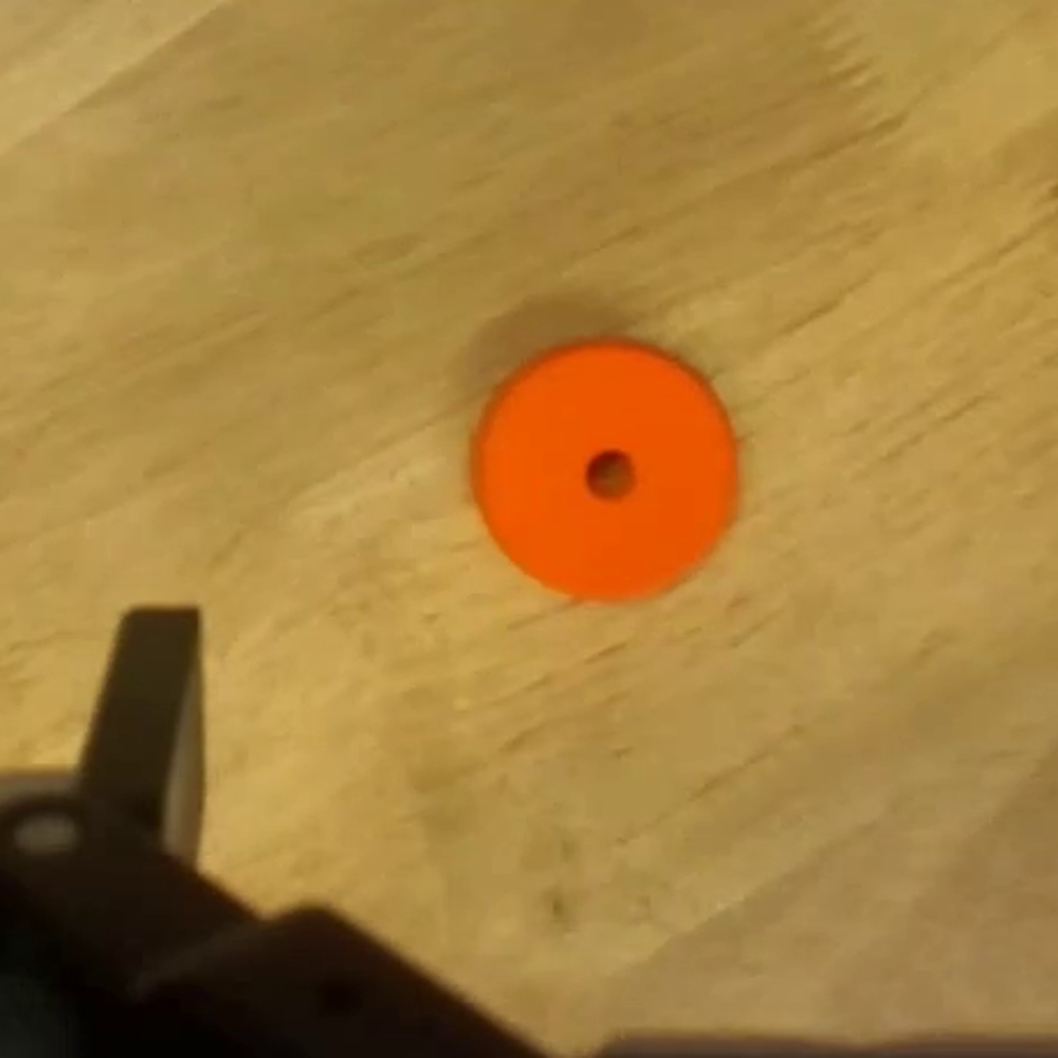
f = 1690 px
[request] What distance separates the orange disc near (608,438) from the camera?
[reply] The camera is 23.6 cm from the orange disc near (608,438).
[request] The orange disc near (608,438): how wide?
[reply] It's about 3.7 cm across.
